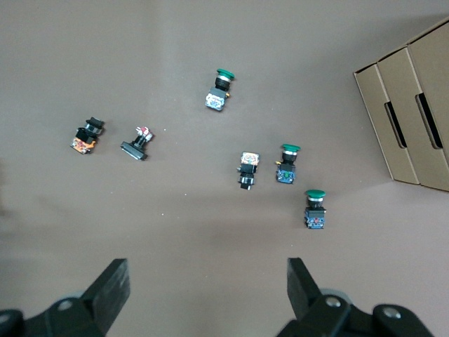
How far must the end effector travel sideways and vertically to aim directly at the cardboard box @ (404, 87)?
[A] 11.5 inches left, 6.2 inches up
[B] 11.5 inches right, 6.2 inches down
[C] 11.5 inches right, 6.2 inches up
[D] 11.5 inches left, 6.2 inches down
C
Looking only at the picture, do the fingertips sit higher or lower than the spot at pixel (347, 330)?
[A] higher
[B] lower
A
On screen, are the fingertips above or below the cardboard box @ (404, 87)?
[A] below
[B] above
A
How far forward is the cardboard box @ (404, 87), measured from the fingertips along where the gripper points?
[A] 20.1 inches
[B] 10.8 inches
B
